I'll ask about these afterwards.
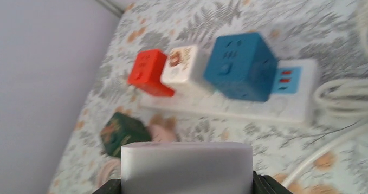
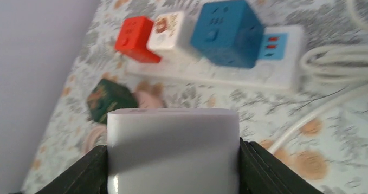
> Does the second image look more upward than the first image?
No
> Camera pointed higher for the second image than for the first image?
No
